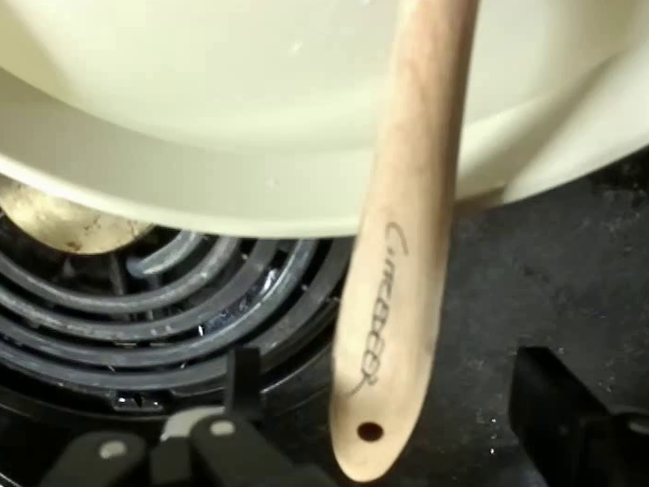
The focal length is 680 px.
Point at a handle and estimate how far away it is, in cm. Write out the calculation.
Location: (391, 298)
Edges: (361, 221), (449, 237)
Apparent span = √((449 - 361)² + (237 - 221)²) = 89 px
Physical span ≈ 1.8 cm
Depth = focal length · physical span / apparent span = 680 · 1.8 / 89 = 13.8 cm
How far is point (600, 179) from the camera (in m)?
0.215
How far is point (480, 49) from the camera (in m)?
0.164
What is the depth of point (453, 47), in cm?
12.4
